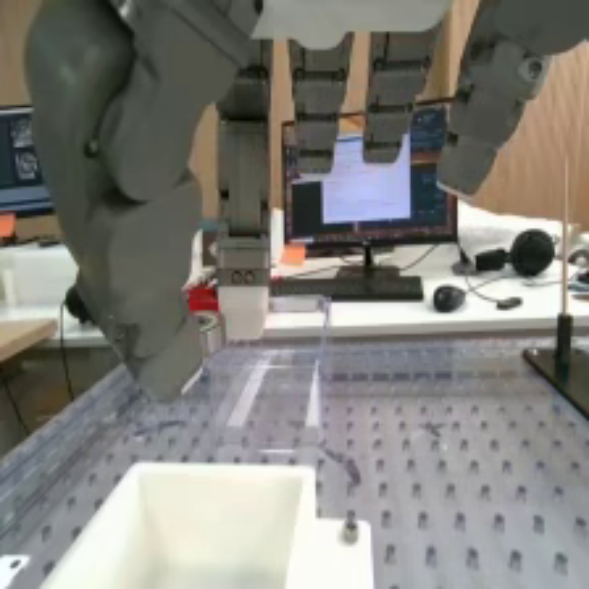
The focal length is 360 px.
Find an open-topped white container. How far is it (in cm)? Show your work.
Position in the image: (214, 506)
Edge pixels: (88, 525), (369, 525)
Size in the image = 369 - 88 = 281 px
Physical size ≈ 15.6 cm
Distance from the camera = focal length · physical size / size in the image = 360 · 15.6 / 281 = 20.0 cm
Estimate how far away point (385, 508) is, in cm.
25.0
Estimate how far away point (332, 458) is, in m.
0.302
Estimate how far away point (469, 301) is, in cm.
86.7
